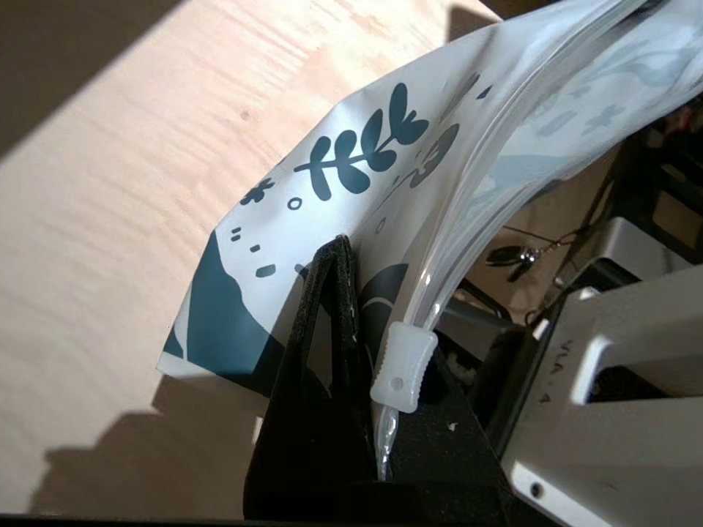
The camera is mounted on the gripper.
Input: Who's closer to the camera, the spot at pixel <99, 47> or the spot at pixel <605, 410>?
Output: the spot at pixel <99, 47>
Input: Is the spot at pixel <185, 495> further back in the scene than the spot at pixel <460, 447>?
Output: yes
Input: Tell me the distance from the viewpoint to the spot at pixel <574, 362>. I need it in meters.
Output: about 0.399 metres
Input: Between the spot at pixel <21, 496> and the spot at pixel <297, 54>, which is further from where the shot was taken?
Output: the spot at pixel <297, 54>
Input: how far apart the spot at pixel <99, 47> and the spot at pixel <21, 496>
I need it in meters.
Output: about 0.222 metres
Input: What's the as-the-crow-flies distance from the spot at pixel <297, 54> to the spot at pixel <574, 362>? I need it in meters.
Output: about 0.316 metres
